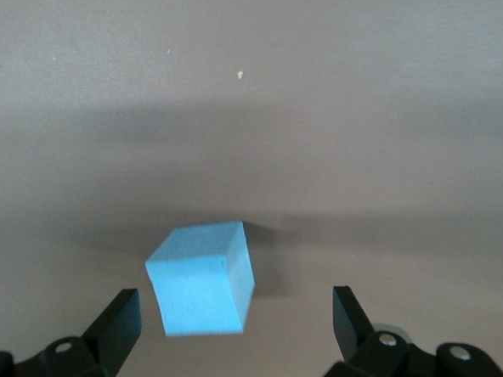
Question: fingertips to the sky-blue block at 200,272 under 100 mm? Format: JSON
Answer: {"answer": true}

